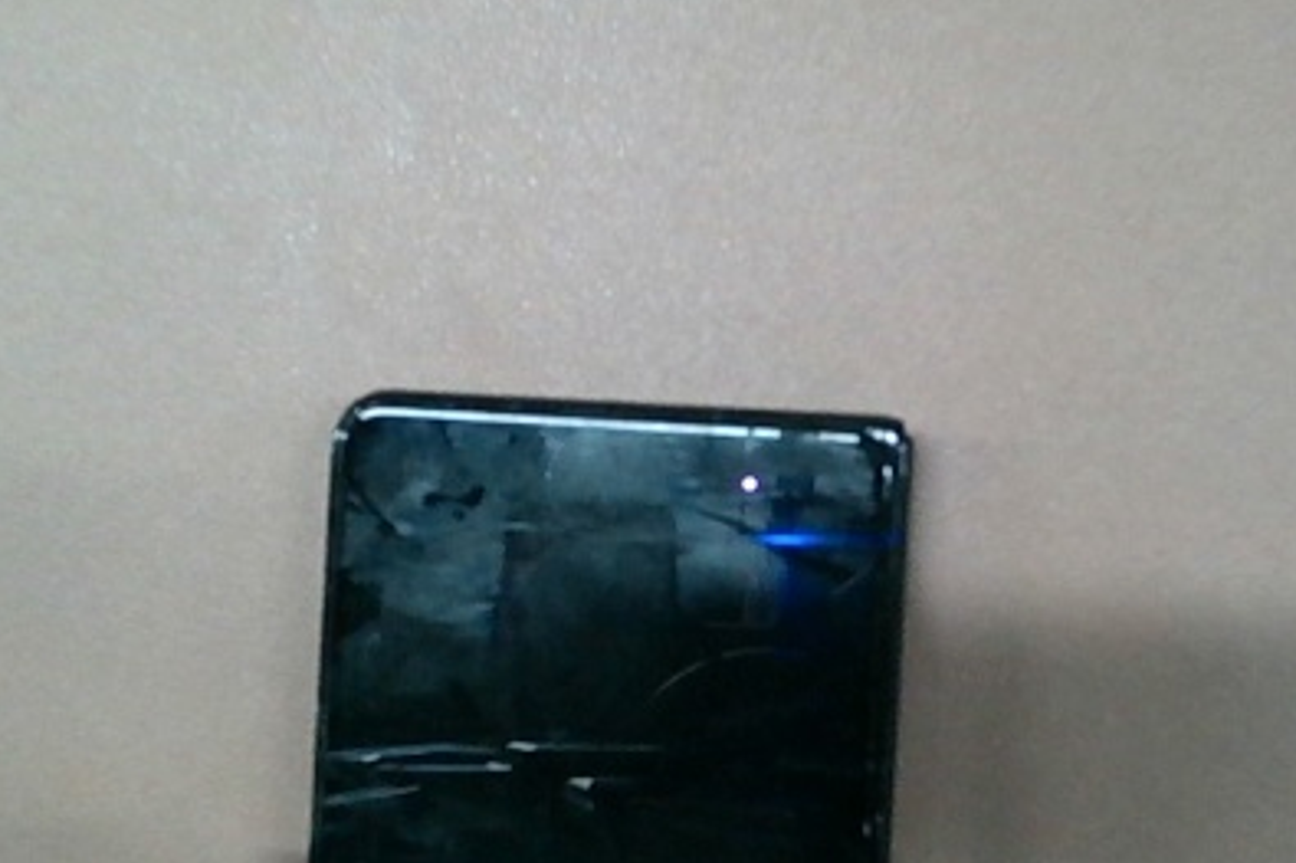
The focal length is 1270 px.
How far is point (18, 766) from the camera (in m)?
0.173
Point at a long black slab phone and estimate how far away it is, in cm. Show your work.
Position in the image: (595, 812)
Edge pixels: (313, 809), (886, 843)
Size in pixels = √((886 - 313)² + (843 - 809)²) = 574 px
Actual size ≈ 7.1 cm
Depth = focal length × actual size / size in pixels = 1270 × 7.1 / 574 = 15.7 cm
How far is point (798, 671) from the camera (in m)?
0.152
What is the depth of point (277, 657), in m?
0.169
